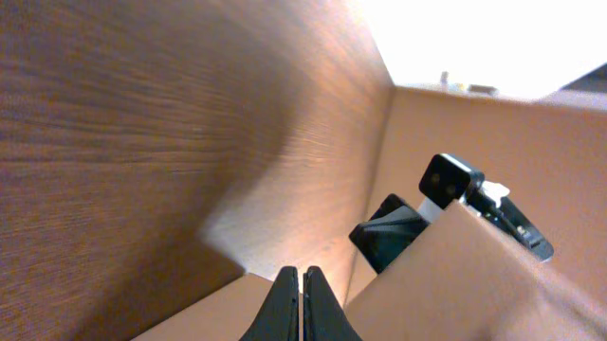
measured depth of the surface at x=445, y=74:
75 centimetres.
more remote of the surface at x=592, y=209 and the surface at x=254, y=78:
The surface at x=592, y=209.
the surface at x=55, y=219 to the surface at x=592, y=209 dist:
106 centimetres.
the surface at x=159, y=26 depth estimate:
16 centimetres.
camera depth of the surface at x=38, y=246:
13 centimetres.
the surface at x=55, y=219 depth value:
13 centimetres.
